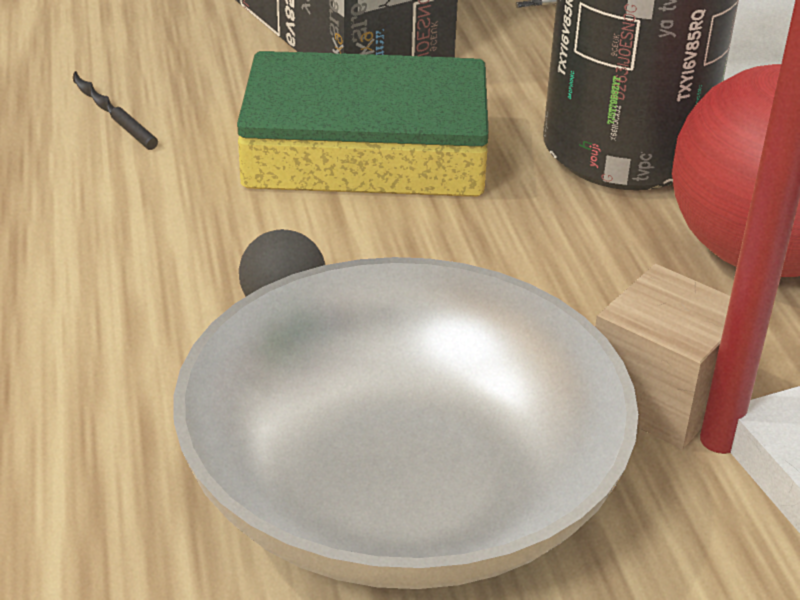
need distance the sponge at 364,124 to the bowl at 405,420
[millimeters] 131 mm
What's the camera's distance to the block at 667,348, in millimeters? 369 mm
Compute the norm of the vector from the spot at pixel 619,590 to the block at 667,348. [millimeters] 69 mm
State how much farther from the camera the sponge at 364,124 is than the bowl at 405,420. [millimeters] 87 mm
Could you estimate how far the spot at pixel 619,590 is from the camera, in millimeters? 343 mm
